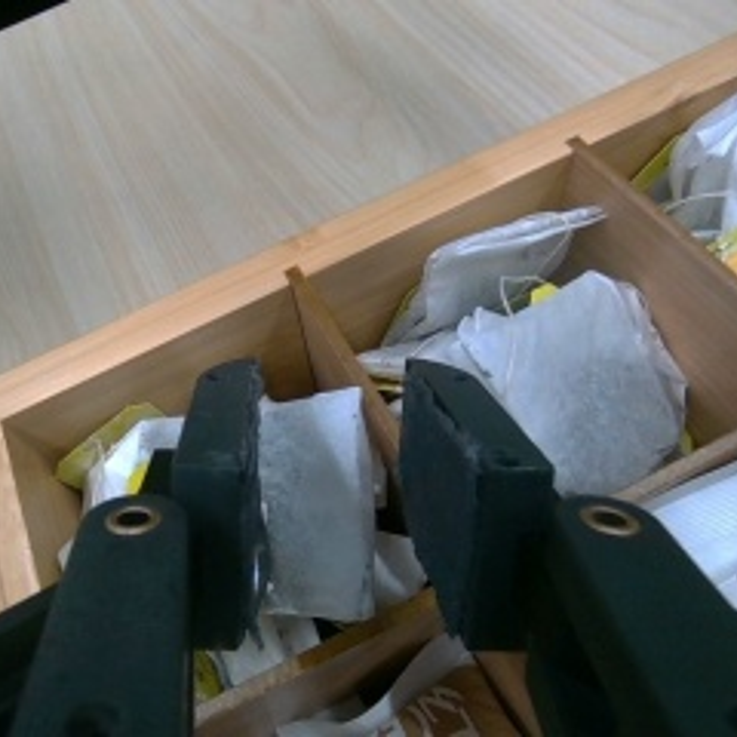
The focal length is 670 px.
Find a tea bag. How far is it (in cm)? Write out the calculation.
Pixel: (520, 250)
Edges: (406, 305), (599, 218)
Size in the image = sqrt((599 - 406)^2 + (305 - 218)^2) = 212 px
Real size ≈ 4.5 cm
Distance from the camera = focal length * real size / size in the image = 670 * 4.5 / 212 = 14.2 cm
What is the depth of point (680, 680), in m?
0.048
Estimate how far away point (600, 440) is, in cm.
11.8
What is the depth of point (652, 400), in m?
0.131
